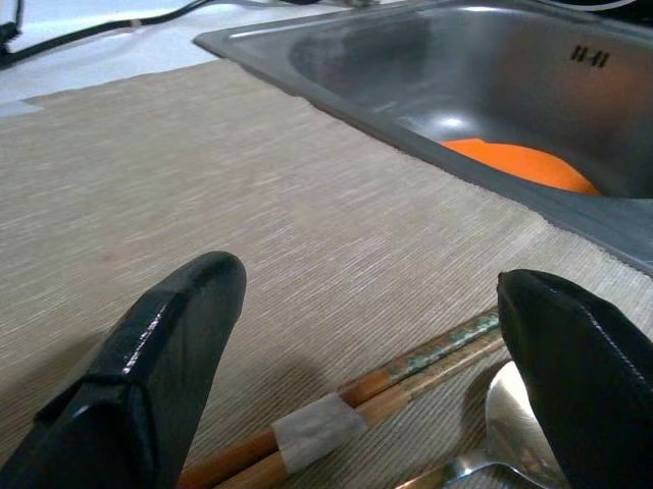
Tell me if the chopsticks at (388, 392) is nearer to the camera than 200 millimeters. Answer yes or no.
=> Yes
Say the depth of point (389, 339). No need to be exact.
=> 15 centimeters
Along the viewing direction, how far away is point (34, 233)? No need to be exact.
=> 17 centimeters
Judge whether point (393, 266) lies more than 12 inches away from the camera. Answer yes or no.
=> No
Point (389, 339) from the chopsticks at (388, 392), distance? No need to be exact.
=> 2 centimeters
